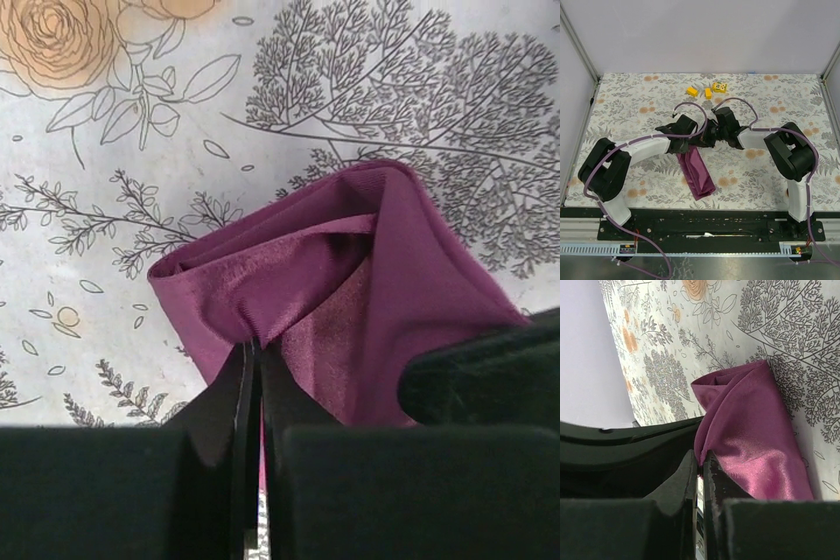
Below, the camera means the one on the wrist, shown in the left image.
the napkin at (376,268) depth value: 12.9 cm
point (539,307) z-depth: 16.8 cm
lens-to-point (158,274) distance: 15.7 cm
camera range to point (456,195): 15.8 cm
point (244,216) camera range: 16.1 cm
